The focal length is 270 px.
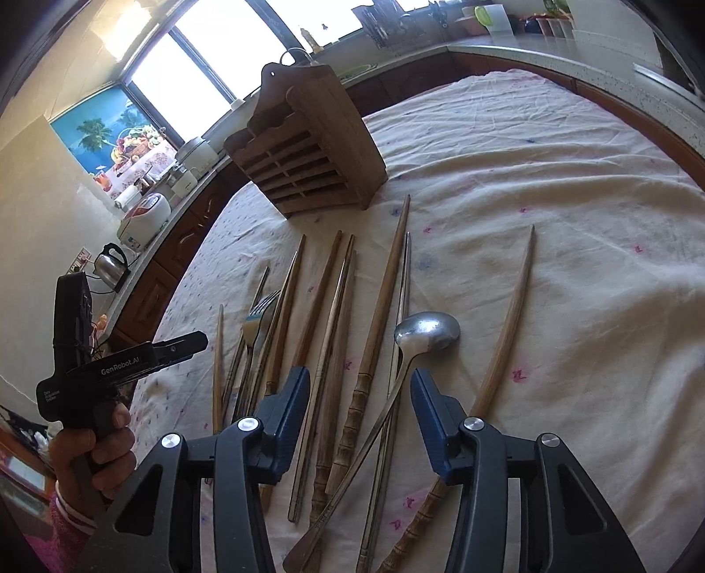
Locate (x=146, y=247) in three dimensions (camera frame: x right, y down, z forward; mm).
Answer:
(-1117, -291, 1093)

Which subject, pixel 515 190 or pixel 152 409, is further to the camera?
pixel 152 409

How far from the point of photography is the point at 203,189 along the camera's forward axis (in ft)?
4.08

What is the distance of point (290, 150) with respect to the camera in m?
0.23

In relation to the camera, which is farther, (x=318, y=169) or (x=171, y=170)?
(x=171, y=170)

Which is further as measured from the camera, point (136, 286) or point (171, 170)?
point (171, 170)

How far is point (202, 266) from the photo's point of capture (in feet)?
1.41

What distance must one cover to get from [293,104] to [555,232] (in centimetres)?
21.6

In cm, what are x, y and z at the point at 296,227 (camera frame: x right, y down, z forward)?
(-7.3, -8.9, 30.7)

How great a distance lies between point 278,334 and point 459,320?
134 millimetres

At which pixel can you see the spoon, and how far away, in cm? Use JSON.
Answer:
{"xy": [425, 331], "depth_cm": 13.7}

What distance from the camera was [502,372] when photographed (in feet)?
0.37

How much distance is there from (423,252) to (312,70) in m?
0.19

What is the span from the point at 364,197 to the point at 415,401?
20.6 cm

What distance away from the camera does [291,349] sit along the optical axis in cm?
19.5

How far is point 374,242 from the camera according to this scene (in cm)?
21.7

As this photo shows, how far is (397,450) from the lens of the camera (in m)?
0.12

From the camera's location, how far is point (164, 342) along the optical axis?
0.583 ft
